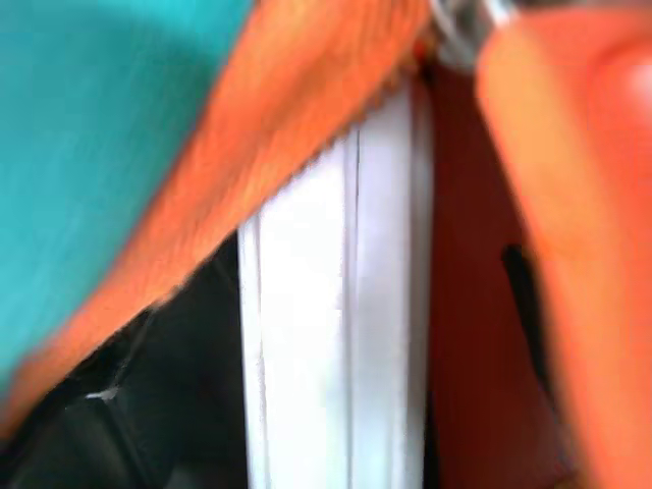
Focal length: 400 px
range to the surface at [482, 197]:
51 millimeters
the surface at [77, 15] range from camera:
46 millimeters
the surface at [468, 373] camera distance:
57 millimeters
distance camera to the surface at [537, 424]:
57 millimeters
